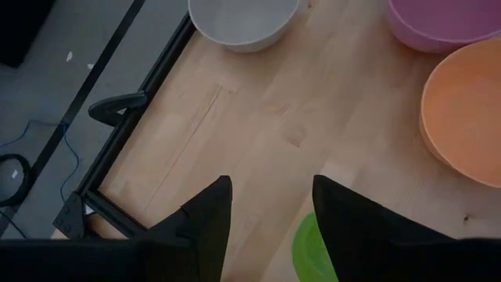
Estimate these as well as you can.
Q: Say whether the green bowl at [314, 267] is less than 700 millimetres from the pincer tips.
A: Yep.
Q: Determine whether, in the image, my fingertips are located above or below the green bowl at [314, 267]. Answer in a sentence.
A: In the image, the fingertips are above the green bowl at [314, 267].
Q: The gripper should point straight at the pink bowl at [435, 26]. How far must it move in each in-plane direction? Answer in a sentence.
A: The end effector points straight at the pink bowl at [435, 26] after shifting 254 millimetres right and 91 millimetres up.
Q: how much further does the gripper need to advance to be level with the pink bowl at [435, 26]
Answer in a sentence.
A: The forward offset of the pink bowl at [435, 26] from the gripper's fingertips along the tool axis is 304 millimetres.
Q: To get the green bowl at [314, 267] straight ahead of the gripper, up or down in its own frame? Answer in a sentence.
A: In the gripper frame, pointing straight at the green bowl at [314, 267] requires the gripper to move down.
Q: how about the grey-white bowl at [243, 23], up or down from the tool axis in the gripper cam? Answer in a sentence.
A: In this camera frame, the fingers aim at the grey-white bowl at [243, 23] once they move up.
